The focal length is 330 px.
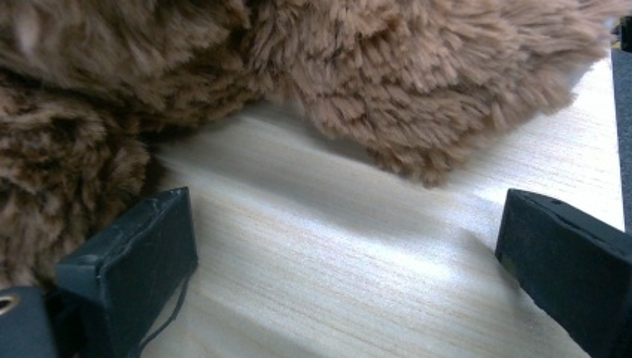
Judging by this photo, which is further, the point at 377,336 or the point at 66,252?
the point at 377,336

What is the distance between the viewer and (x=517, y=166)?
0.11 metres

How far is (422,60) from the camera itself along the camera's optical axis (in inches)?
2.87

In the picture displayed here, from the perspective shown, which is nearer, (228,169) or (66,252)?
(66,252)

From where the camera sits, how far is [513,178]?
111 millimetres

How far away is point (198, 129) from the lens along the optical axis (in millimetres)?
122

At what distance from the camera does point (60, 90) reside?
0.237 feet

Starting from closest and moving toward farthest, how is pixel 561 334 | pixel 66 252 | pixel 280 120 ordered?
pixel 66 252 → pixel 561 334 → pixel 280 120

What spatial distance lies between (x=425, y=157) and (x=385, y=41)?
40 millimetres

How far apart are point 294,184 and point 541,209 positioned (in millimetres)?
71

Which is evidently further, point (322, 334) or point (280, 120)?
point (280, 120)

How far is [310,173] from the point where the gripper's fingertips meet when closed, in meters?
0.01

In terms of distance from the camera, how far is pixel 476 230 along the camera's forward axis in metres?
0.10

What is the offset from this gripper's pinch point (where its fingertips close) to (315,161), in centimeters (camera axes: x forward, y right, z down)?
(0.3, -0.9, -1.3)

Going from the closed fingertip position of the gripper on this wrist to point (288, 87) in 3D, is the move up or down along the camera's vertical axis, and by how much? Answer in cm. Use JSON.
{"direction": "up", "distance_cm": 3.4}

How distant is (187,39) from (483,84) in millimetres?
66

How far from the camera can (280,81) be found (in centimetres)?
9.6

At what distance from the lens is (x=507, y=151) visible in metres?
0.12

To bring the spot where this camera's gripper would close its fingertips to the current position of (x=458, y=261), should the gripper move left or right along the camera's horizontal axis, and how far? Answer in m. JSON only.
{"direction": "right", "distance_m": 0.035}

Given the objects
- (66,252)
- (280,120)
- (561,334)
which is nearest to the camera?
(66,252)

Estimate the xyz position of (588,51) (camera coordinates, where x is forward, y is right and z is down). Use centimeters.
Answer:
(6.9, 5.8, -2.7)

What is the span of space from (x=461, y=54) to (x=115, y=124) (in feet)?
0.28

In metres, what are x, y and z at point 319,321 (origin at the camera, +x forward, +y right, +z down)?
(0.093, 0.001, 0.041)

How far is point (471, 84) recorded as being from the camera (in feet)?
0.25

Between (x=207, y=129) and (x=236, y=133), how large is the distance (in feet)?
0.04

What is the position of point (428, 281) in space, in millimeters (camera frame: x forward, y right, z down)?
(97, 34, 31)

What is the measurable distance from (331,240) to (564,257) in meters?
0.06
